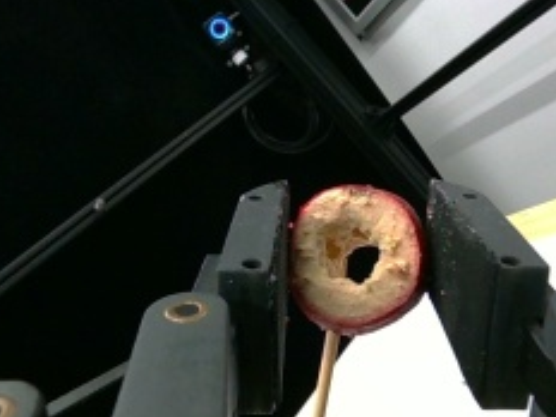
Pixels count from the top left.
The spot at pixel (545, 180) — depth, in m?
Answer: Around 1.557 m
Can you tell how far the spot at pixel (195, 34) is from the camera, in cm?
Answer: Around 146.7 cm
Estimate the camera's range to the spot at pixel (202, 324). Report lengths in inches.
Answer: Around 2.5 in
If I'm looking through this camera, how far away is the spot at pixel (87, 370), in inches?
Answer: Around 47.5 in
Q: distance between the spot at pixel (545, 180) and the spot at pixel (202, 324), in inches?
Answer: Around 67.6 in
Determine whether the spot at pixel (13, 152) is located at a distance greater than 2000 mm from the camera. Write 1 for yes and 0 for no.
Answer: 0
